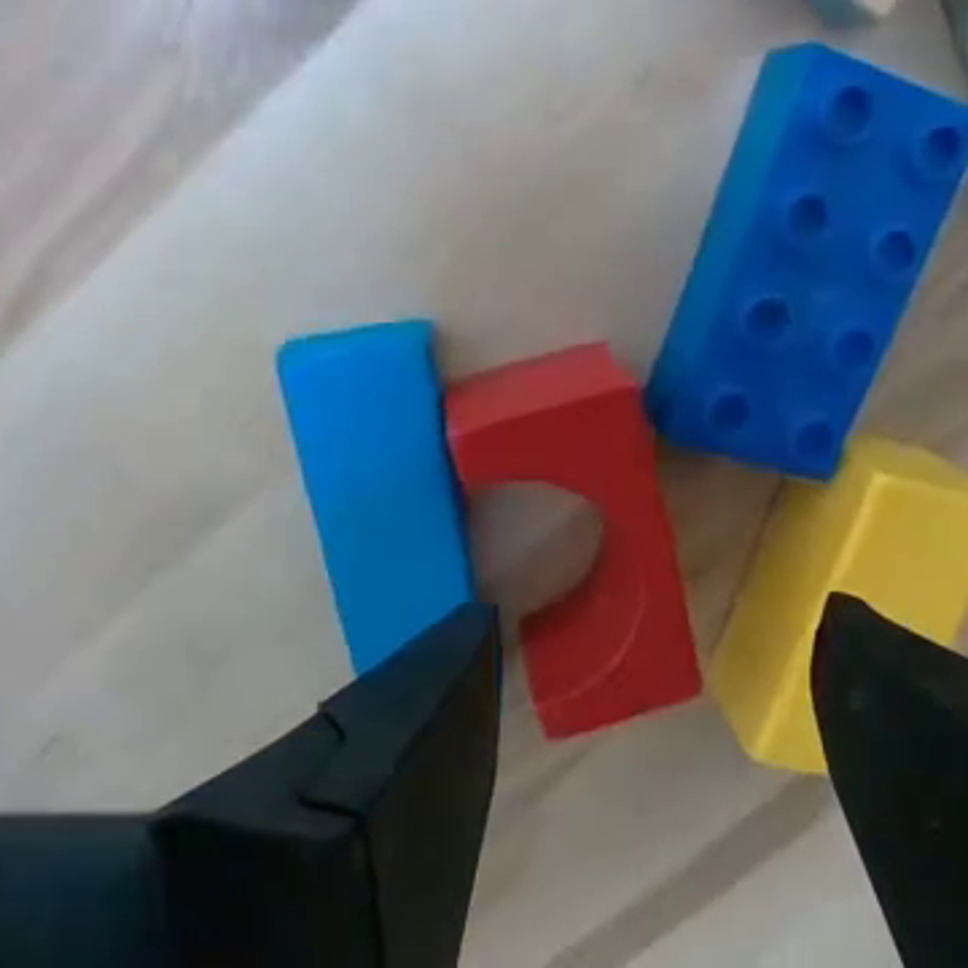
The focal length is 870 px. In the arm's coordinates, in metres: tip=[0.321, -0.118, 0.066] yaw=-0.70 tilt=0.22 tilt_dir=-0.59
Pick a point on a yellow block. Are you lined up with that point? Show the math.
Yellow block: at (883, 536)
Spot straight below the gripper: (556, 494)
Error right in the image ≈ 0.050 m
Error up in the image ≈ -0.001 m
Image right, in the arm's axes = (cos(yaw), sin(yaw)) = (cos(-0.70), sin(-0.70)) = (0.765, -0.644)
Image up, in the arm's axes = (-sin(yaw), cos(yaw)) = (0.644, 0.765)
Move = error right × image right + error up × image up = 0.050 × (0.765, -0.644) + (-0.001) × (0.644, 0.765) = (0.038, -0.033) m
New position = tip + move = (0.321, -0.118) + (0.038, -0.033) = (0.359, -0.151) m
Distance to move = √(0.038² + (-0.033)²) = 0.050 m
Lined up (within 0.02 m)? 0.050 ≥ 0.02, so no
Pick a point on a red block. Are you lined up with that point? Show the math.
Red block: at (544, 415)
Spot straight below the gripper: (556, 494)
Error right in the image ≈ -0.007 m
Error up in the image ≈ 0.023 m
Image right, in the arm's axes = (cos(yaw), sin(yaw)) = (cos(-0.70), sin(-0.70)) = (0.765, -0.644)
Image up, in the arm's axes = (-sin(yaw), cos(yaw)) = (0.644, 0.765)
Move = error right × image right + error up × image up = -0.007 × (0.765, -0.644) + 0.023 × (0.644, 0.765) = (0.009, 0.022) m
New position = tip + move = (0.321, -0.118) + (0.009, 0.022) = (0.330, -0.096) m
Distance to move = √(0.009² + 0.022²) = 0.024 m
Lined up (within 0.02 m)? 0.024 ≥ 0.02, so no
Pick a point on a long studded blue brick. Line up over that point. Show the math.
Long studded blue brick: at (853, 149)
Spot straight below the gripper: (556, 494)
Error right in the image ≈ 0.041 m
Error up in the image ≈ 0.060 m
Image right, in the arm's axes = (cos(yaw), sin(yaw)) = (cos(-0.70), sin(-0.70)) = (0.765, -0.644)
Image up, in the arm's axes = (-sin(yaw), cos(yaw)) = (0.644, 0.765)
Move = error right × image right + error up × image up = 0.041 × (0.765, -0.644) + 0.060 × (0.644, 0.765) = (0.070, 0.019) m
New position = tip + move = (0.321, -0.118) + (0.070, 0.019) = (0.391, -0.099) m
Distance to move = √(0.070² + 0.019²) = 0.073 m
Lined up already (within 0.02 m)? 0.073 ≥ 0.02, so no
